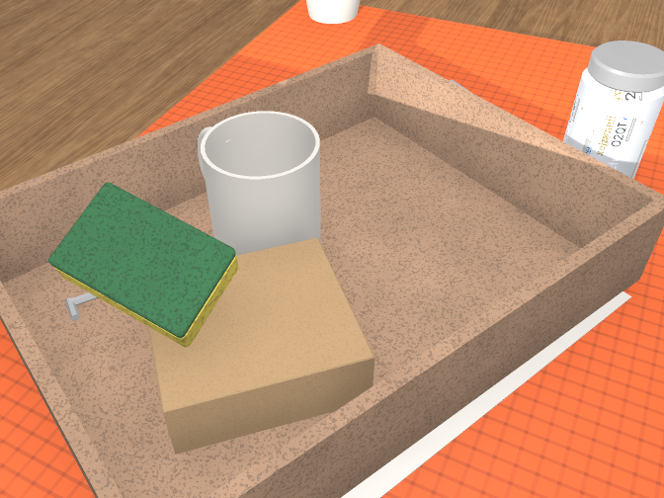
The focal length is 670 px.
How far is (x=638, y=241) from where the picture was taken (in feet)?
1.526

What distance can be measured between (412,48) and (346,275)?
38.2 cm

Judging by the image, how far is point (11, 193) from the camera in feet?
1.546

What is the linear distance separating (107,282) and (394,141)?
0.344 m

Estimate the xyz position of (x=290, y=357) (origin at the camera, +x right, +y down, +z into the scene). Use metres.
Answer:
(-0.025, 0.064, 0.399)

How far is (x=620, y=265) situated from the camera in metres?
0.468

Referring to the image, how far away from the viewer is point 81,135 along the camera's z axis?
78.83 inches

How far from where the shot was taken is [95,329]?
18.61 inches

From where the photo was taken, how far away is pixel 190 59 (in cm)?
235.1

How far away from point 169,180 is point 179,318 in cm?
20.5

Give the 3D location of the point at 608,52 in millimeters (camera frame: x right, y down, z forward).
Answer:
(210, -149, 525)

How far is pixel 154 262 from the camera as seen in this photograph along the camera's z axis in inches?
15.43

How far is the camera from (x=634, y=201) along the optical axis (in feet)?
1.573

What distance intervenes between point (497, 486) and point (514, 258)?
0.631 feet

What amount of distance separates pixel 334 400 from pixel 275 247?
11.6 centimetres

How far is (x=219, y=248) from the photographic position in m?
0.397

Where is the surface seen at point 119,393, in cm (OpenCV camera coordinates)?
(-13.9, 9.5, 43.3)

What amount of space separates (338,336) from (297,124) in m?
0.165

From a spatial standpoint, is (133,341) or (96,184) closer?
(133,341)
